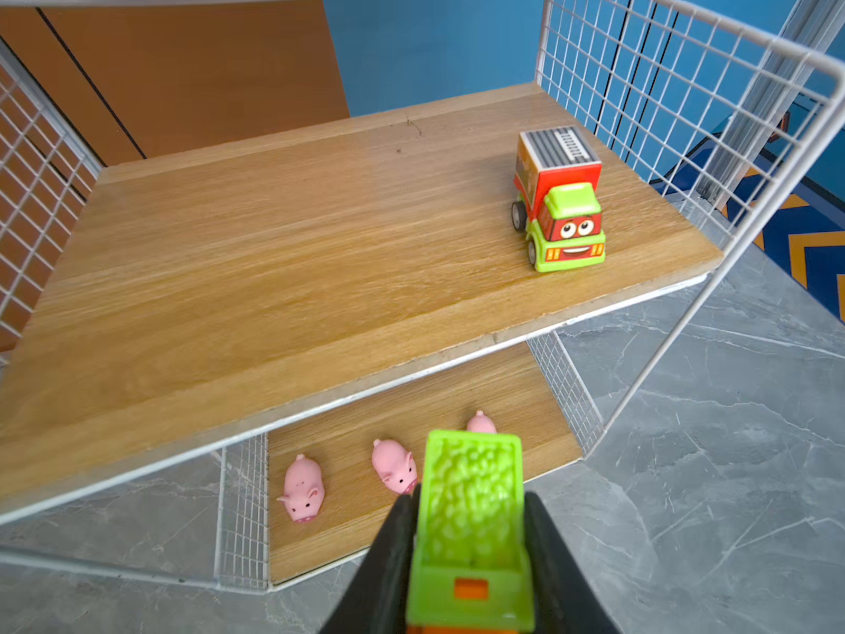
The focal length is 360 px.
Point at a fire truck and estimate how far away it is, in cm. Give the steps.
Pixel: (556, 207)
Edge pixels: (553, 128), (560, 270)
Size in the image = sqrt((560 - 553)^2 + (270 - 128)^2) = 142 px
True size: about 5.6 cm
Depth = focal length * true size / size in the image = 360 * 5.6 / 142 = 14.2 cm
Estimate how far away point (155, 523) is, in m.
0.324
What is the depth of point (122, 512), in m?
0.328
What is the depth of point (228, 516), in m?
0.327
